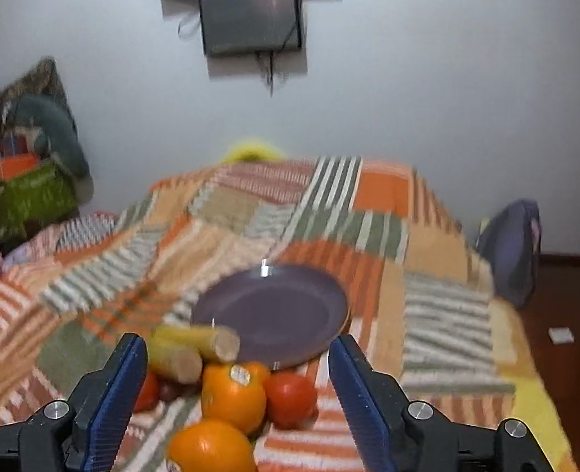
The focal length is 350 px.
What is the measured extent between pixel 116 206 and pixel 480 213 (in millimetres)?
1817

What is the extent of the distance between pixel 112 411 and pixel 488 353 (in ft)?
1.378

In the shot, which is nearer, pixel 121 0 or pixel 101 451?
pixel 101 451

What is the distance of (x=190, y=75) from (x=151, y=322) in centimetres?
125.3

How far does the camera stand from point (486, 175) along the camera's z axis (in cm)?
140.4

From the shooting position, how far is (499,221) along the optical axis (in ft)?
4.409

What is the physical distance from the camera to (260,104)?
1386mm

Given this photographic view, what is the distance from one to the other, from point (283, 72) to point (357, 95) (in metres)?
0.310

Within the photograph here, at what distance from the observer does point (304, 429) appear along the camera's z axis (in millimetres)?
275

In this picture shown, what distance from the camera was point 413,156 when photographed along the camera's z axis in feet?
4.647

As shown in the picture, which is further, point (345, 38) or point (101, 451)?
point (345, 38)

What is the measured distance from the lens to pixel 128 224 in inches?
27.29

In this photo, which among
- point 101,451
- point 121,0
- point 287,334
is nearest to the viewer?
point 101,451

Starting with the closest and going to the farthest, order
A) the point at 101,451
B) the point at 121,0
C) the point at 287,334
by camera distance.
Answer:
1. the point at 101,451
2. the point at 287,334
3. the point at 121,0

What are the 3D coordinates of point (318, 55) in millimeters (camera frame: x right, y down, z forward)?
(137, -723, 1270)

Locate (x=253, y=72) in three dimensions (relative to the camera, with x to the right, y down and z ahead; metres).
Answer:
(-0.128, -0.674, 1.325)

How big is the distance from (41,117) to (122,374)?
5.746 ft

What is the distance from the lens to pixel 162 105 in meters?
1.409

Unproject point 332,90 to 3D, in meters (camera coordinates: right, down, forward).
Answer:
(0.189, -0.590, 1.331)

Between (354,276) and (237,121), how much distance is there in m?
1.105

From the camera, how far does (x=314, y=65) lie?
1.292 metres

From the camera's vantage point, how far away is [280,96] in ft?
4.477
